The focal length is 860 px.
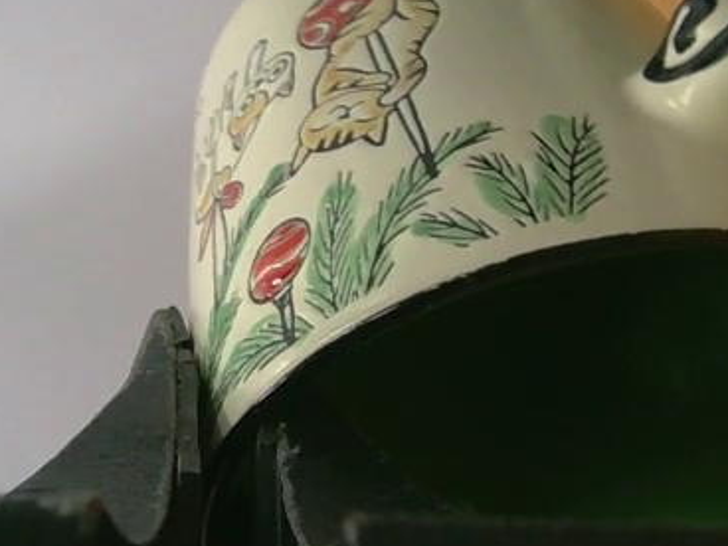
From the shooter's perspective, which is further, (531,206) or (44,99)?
(44,99)

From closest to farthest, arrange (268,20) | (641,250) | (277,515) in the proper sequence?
(277,515)
(641,250)
(268,20)

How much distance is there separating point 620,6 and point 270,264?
0.07 m

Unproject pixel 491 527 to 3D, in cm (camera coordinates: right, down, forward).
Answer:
(0.5, 1.0, 3.6)

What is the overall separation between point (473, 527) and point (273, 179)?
86mm

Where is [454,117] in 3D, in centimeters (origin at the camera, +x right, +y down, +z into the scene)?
(1.1, -1.9, 10.9)

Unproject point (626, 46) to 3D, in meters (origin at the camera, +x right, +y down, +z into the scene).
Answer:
(0.034, -0.030, 0.119)

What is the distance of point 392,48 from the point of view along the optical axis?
121 mm

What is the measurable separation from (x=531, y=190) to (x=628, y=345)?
0.07 m

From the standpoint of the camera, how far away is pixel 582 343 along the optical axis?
6.45 inches

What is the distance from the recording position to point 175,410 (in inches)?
3.88

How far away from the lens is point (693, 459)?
15.4 centimetres

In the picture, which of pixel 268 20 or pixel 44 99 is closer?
pixel 268 20

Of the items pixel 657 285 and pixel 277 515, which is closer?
pixel 277 515

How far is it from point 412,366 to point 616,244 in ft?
0.24

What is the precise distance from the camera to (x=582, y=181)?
98 millimetres

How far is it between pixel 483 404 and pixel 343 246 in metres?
0.07

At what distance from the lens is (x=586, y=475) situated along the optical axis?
0.521 feet

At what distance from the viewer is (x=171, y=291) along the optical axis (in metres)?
0.56

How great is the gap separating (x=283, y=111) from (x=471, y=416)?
0.07 m

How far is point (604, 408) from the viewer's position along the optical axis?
0.16 meters

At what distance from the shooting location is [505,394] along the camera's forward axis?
0.538 feet

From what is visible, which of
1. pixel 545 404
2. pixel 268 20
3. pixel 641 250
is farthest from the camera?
pixel 545 404
